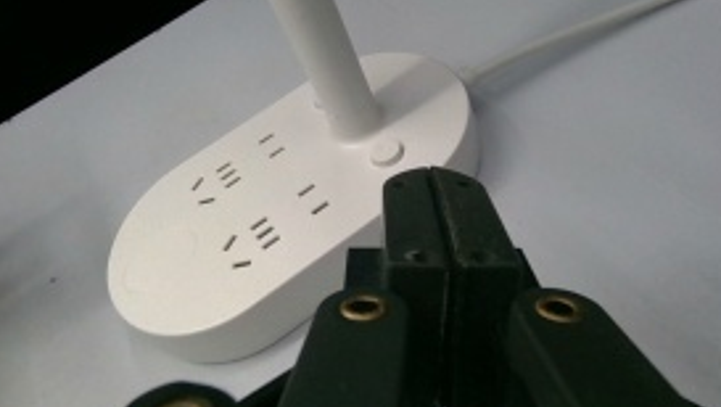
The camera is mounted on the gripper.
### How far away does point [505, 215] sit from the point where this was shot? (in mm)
244 millimetres

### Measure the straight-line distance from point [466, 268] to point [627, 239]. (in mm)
169 millimetres

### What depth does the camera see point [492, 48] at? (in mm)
308 millimetres

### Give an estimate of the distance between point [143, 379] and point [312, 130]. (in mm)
133 millimetres

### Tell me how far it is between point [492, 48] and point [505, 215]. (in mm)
111 millimetres

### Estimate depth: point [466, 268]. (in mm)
75 millimetres

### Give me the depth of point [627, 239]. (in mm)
219 millimetres

